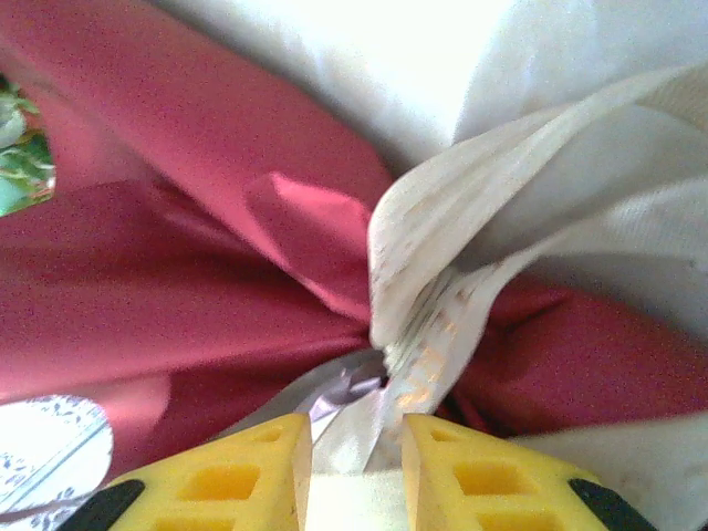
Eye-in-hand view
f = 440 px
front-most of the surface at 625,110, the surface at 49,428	the surface at 625,110
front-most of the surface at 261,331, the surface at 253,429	the surface at 253,429
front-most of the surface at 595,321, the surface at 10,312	the surface at 595,321
